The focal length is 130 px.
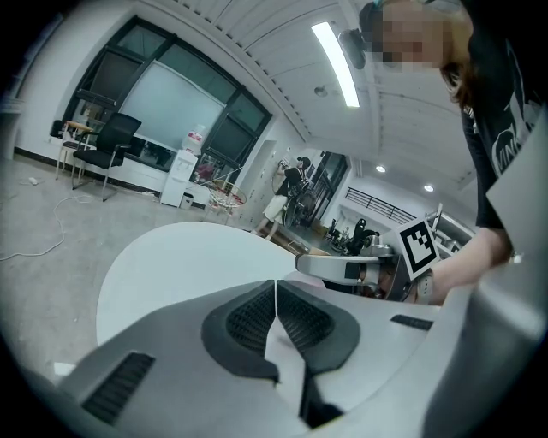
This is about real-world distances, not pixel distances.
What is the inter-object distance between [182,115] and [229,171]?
1434 millimetres

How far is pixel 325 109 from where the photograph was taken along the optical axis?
6.644 feet

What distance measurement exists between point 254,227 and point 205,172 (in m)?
1.574

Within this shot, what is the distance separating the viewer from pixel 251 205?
8.438 feet

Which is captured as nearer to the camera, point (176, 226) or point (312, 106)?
point (176, 226)

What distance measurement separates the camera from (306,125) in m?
2.832

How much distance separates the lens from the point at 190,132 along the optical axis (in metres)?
1.467

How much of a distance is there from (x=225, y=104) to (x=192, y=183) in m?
1.661

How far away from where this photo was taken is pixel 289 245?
2.596 m

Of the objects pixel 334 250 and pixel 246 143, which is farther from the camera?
pixel 334 250

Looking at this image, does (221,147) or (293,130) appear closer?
(221,147)

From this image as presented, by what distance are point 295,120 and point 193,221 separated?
10.222ft

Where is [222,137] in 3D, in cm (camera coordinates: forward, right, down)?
(222.6, -103.4, -162.3)

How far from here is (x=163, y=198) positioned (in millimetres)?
1555

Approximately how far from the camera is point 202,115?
1.793 m

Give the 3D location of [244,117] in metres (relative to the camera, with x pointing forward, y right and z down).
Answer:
(2.333, -0.639, -2.179)

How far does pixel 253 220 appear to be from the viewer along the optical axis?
2788 mm
